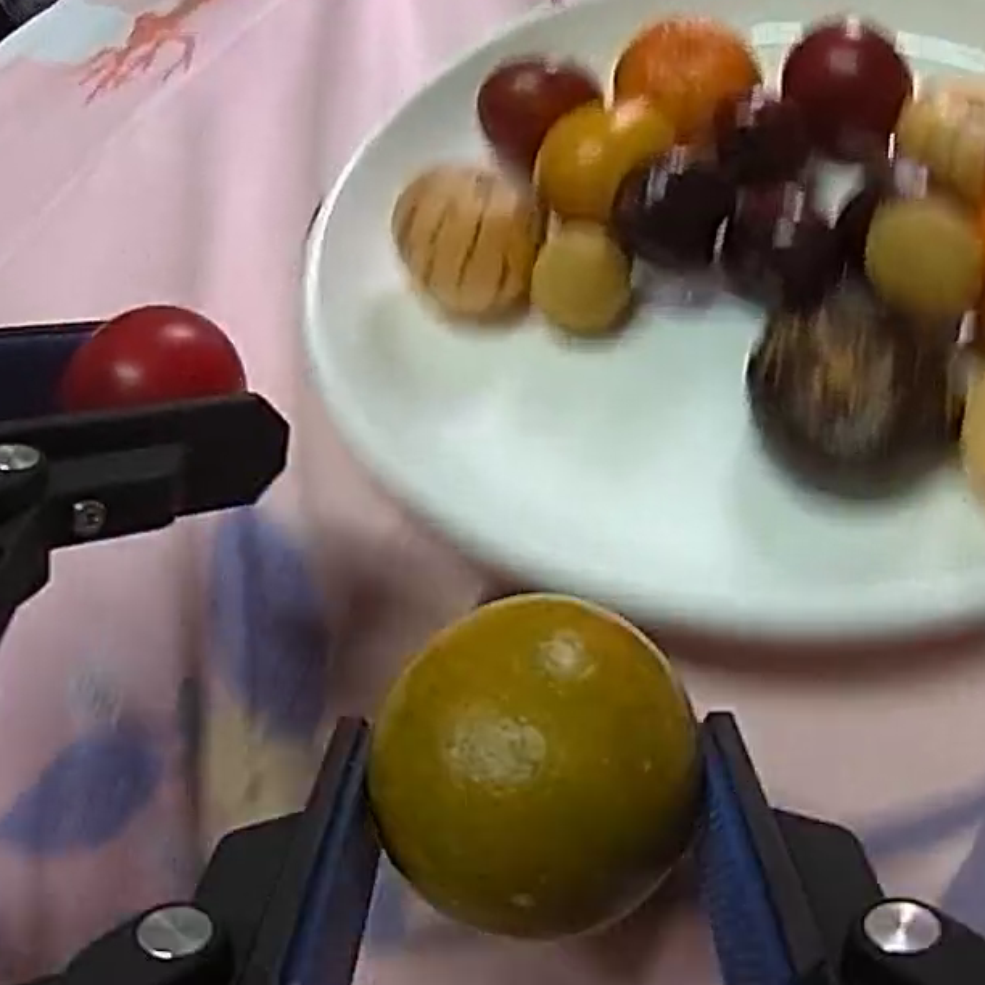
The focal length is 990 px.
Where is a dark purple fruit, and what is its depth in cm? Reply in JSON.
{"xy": [676, 200], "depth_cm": 23.0}
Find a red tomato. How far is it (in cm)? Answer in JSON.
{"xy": [156, 353], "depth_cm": 14.8}
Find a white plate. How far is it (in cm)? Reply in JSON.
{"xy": [614, 477], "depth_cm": 22.6}
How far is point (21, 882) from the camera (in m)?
0.197
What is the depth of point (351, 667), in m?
0.216
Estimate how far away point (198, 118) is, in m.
0.386
